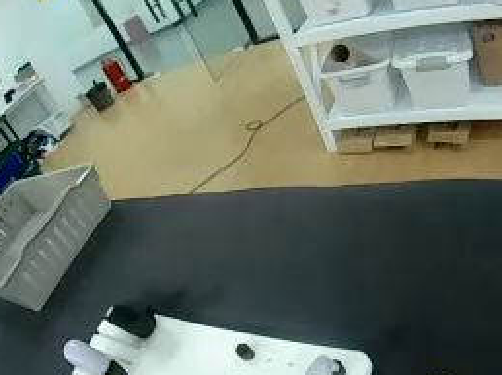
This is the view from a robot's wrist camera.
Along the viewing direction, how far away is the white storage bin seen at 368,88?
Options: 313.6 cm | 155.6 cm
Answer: 155.6 cm
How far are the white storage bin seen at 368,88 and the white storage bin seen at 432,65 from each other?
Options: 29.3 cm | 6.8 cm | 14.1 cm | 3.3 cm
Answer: 29.3 cm
